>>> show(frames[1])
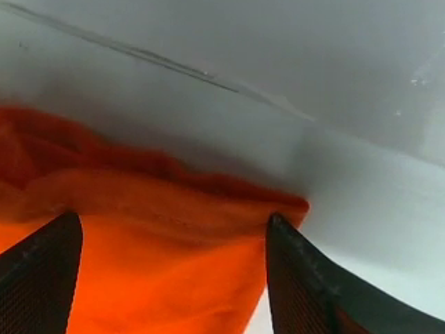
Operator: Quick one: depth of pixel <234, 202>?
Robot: 145 mm
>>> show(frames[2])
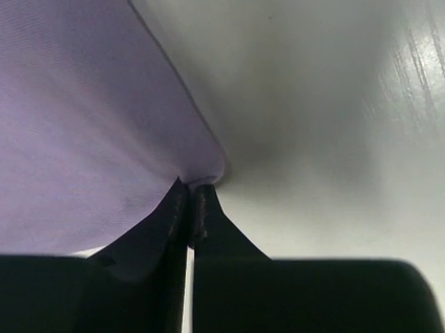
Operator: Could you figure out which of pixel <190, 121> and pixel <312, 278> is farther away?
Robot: Pixel <190, 121>
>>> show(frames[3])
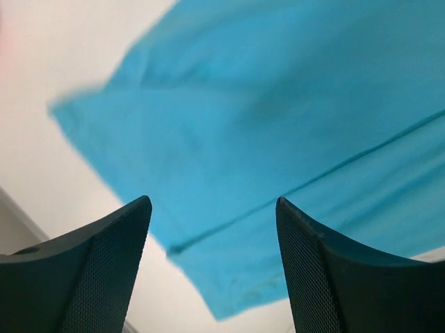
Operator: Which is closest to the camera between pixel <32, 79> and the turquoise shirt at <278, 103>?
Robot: The turquoise shirt at <278, 103>
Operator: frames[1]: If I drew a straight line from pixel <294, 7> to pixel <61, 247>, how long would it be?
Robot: 75 mm
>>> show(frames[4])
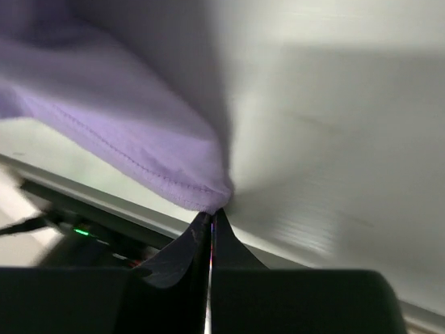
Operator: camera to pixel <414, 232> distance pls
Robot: 92 mm
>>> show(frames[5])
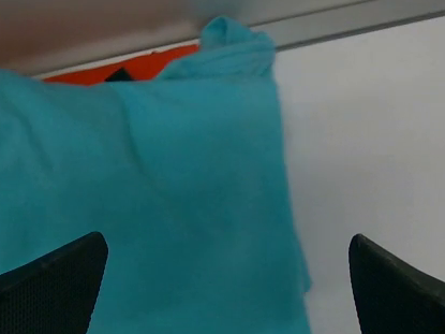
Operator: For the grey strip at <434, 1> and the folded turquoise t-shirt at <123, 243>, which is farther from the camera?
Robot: The grey strip
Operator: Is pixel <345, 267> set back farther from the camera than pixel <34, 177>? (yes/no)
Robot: Yes
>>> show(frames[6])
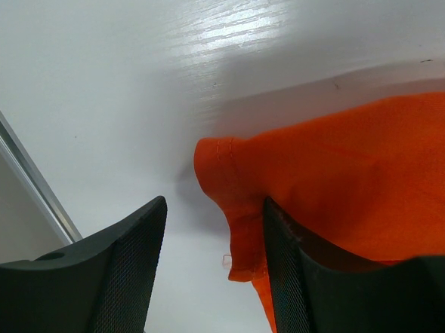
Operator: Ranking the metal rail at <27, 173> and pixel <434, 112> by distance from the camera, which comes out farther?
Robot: The metal rail at <27, 173>
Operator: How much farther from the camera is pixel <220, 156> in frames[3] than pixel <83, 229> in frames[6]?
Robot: 62 mm
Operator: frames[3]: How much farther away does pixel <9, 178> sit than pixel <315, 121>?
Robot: 125 mm
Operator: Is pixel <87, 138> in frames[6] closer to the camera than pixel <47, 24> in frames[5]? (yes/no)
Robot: Yes
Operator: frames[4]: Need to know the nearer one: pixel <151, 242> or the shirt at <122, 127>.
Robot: The shirt at <122, 127>
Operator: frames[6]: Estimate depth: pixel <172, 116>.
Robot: 144 mm
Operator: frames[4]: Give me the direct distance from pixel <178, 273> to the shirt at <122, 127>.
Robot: 78 mm
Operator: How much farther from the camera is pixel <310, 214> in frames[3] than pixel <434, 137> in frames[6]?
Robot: 152 mm
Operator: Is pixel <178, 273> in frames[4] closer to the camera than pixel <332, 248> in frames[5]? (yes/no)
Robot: Yes
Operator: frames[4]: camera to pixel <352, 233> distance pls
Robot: 107 mm
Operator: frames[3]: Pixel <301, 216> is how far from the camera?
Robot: 113 mm
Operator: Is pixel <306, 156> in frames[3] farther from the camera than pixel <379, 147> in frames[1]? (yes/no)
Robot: Yes
